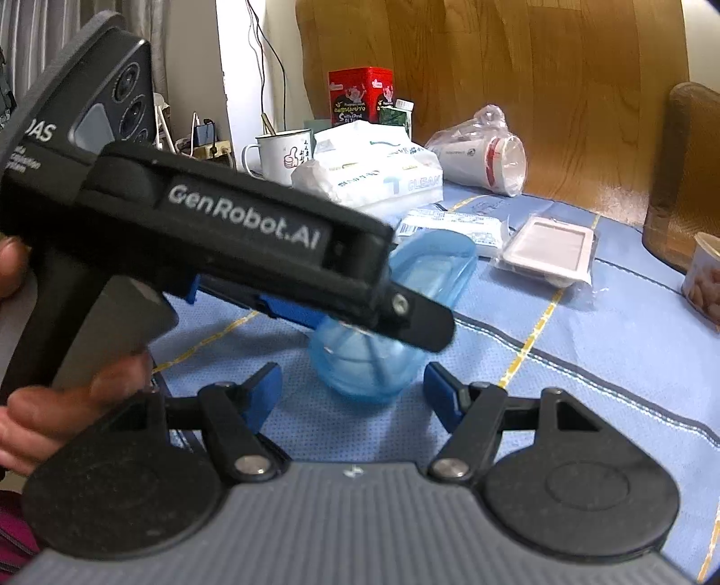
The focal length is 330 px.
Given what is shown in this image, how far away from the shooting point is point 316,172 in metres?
0.316

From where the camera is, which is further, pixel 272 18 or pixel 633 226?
pixel 272 18

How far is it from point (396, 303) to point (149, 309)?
0.270 ft

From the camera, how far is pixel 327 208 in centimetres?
6.5

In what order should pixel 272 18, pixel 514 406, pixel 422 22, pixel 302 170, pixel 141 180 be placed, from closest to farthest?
pixel 141 180, pixel 514 406, pixel 302 170, pixel 422 22, pixel 272 18

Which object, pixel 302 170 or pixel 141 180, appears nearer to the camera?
pixel 141 180

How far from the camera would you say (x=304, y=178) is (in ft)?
1.082

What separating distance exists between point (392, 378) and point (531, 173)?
475 mm

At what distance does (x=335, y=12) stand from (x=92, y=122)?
693mm

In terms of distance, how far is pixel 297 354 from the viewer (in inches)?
7.49

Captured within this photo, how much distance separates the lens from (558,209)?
375mm

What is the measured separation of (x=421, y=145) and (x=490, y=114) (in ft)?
0.549

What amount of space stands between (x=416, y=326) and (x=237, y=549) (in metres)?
0.084

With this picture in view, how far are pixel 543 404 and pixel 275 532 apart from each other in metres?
0.074

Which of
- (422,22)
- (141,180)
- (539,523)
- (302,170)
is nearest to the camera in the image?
(539,523)

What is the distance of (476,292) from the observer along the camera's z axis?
22.5 cm

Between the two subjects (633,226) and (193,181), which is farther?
(633,226)

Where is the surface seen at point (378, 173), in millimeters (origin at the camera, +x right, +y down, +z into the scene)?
(29, -119, 327)

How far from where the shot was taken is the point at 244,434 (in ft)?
0.221

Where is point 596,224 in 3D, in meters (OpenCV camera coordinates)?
(0.306, -0.081, 0.329)

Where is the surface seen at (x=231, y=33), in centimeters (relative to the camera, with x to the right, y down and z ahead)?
(-29.4, -63.6, 61.5)

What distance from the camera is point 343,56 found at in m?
0.580

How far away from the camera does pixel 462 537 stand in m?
0.038
